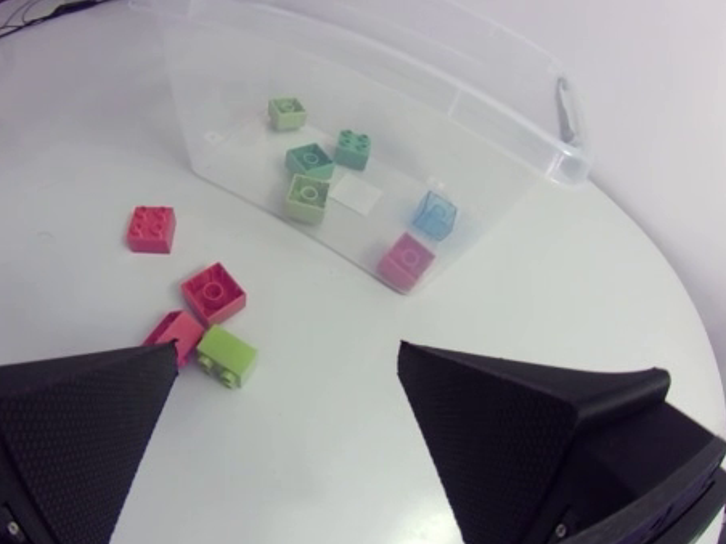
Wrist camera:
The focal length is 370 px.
Tell me which of the point at column 450, row 374 and the point at column 199, row 368 is more distant from the lens.
[a] the point at column 199, row 368
[b] the point at column 450, row 374
a

The lime brick at pixel column 225, row 357 — depth?
[a] 61 centimeters
[b] 19 centimeters
[c] 34 centimeters
b

Relative to the camera, is the container at pixel column 227, row 84 farther off than the point at column 405, row 244?
[a] No
[b] Yes
a

What distance separates the point at column 273, row 381 from the camera?
[a] 12 centimeters
[b] 22 centimeters
b

